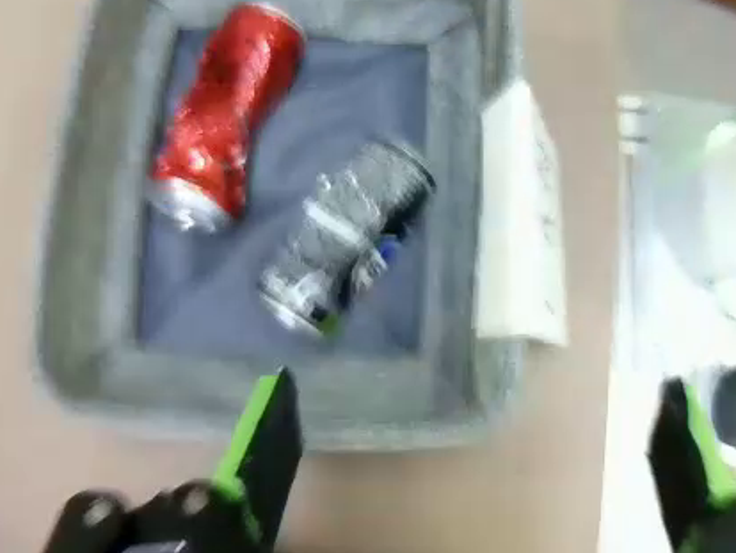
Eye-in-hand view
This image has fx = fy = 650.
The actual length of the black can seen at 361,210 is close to 11 centimetres.
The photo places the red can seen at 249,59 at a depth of 34 centimetres.
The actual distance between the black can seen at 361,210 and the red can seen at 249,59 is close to 11 centimetres.
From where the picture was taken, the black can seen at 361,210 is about 33 centimetres away.
